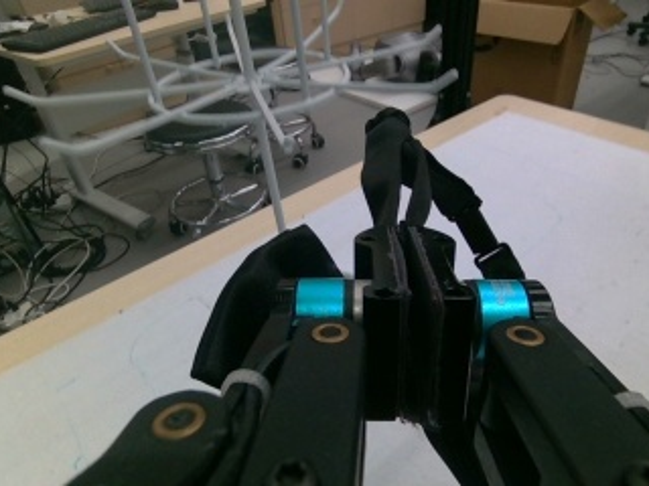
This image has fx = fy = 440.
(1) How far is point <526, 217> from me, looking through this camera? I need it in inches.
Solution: 17.6 in
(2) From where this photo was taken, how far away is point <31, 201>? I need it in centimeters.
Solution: 180.7 cm
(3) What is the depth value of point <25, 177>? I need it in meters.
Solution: 2.057 m
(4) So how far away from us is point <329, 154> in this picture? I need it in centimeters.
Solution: 199.0 cm
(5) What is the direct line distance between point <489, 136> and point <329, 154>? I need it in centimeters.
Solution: 142.8 cm
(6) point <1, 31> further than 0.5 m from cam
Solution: Yes
